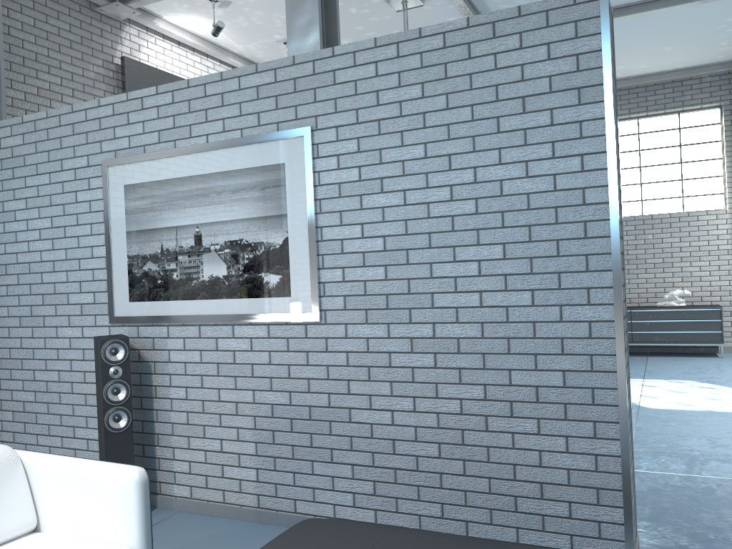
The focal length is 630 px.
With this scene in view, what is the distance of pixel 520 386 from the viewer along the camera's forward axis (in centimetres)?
286

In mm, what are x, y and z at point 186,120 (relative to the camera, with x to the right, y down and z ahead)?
(-1030, -886, 3646)

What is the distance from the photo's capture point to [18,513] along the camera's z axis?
248cm

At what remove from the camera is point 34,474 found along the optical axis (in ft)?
8.43

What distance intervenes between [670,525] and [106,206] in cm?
362

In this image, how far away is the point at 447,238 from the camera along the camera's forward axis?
2.99 m

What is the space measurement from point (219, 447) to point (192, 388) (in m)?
0.37

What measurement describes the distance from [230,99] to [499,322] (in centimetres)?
191

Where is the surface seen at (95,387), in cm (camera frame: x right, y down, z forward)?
(-171, 71, 400)

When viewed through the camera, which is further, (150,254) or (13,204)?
(13,204)

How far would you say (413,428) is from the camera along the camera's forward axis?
309 centimetres

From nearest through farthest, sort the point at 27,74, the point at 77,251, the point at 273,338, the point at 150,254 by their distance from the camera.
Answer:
the point at 273,338 → the point at 150,254 → the point at 77,251 → the point at 27,74

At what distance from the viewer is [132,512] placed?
2313 millimetres

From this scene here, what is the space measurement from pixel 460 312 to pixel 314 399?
926 mm

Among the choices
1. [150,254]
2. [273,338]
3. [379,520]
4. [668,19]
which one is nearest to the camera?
[379,520]

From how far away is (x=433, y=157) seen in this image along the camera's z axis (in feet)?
9.89

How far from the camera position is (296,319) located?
131 inches

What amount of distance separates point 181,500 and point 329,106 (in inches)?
94.2

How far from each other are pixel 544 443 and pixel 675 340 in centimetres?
682

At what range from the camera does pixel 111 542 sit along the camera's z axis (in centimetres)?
237

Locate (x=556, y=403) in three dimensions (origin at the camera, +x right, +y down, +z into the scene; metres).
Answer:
(0.84, 0.57, 2.79)

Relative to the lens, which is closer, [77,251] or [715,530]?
[715,530]
